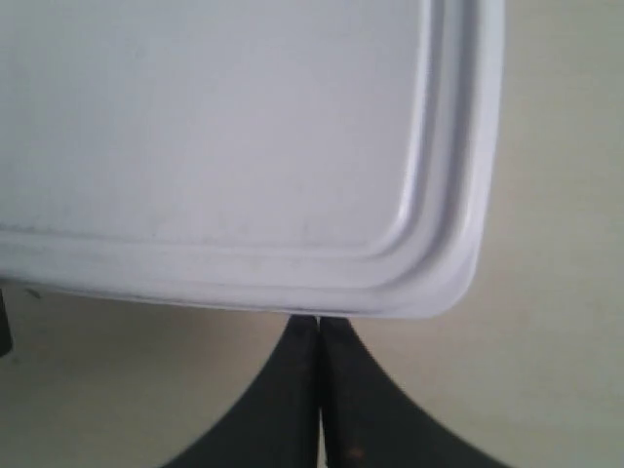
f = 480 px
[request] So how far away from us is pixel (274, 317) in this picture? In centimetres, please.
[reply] Its depth is about 18.4 cm.
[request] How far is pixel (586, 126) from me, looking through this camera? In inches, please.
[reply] It's about 6.1 in away.
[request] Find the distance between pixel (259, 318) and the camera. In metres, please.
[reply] Roughly 0.186 m.
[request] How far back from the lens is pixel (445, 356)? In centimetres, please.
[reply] Somewhere near 16.1 cm.
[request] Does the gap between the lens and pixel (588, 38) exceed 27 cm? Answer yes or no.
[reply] No
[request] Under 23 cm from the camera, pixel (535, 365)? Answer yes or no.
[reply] Yes
